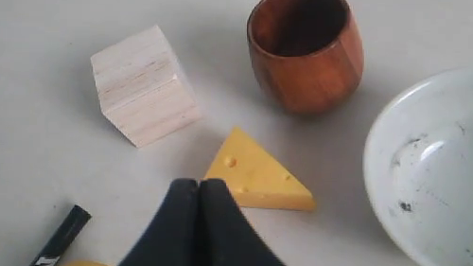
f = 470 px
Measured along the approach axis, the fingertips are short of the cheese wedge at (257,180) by 6.4 in.
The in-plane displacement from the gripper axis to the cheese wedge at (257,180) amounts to 1.6 in right and 3.6 in down.
